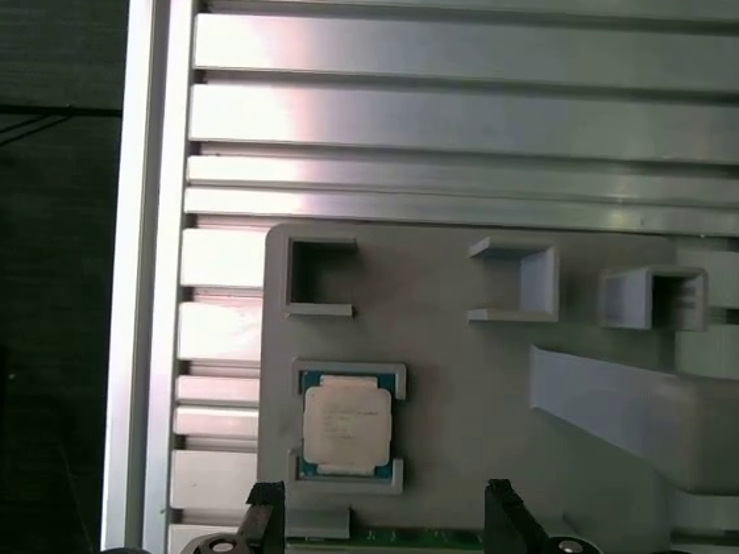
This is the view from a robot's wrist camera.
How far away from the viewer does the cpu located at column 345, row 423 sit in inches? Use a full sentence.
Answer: The range from the camera to the cpu located at column 345, row 423 is 10 inches.
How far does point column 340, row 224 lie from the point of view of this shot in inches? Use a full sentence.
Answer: Judging by eye, point column 340, row 224 is 11 inches from the camera.
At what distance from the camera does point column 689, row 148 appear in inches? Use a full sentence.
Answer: Point column 689, row 148 appears at a camera distance of 11 inches.
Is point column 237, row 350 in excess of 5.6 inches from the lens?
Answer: Yes.
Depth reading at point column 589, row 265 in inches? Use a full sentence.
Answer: Measured from the camera, point column 589, row 265 is 11 inches away.
